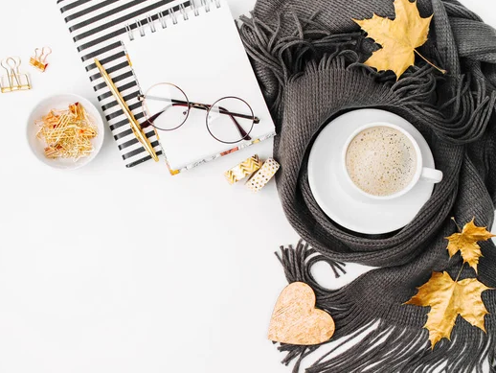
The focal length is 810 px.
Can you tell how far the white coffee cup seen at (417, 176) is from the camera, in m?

0.891 m

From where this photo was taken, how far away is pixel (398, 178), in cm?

90.9 cm

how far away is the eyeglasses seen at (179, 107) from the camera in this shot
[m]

0.958 m

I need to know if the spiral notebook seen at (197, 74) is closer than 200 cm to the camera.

yes

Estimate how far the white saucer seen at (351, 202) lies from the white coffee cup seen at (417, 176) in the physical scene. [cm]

8.5 cm

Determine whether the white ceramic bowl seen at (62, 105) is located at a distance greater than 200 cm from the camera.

no

